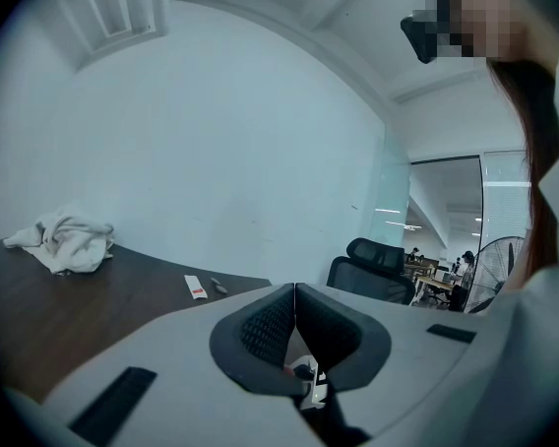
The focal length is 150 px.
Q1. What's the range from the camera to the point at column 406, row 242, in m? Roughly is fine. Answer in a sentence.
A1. The point at column 406, row 242 is at a depth of 4.4 m.

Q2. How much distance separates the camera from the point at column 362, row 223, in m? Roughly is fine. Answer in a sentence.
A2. The camera is separated from the point at column 362, row 223 by 1.3 m.

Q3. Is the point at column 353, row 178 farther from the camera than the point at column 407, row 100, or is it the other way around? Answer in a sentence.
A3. Out of the point at column 353, row 178 and the point at column 407, row 100, the one further from the camera is the point at column 407, row 100.

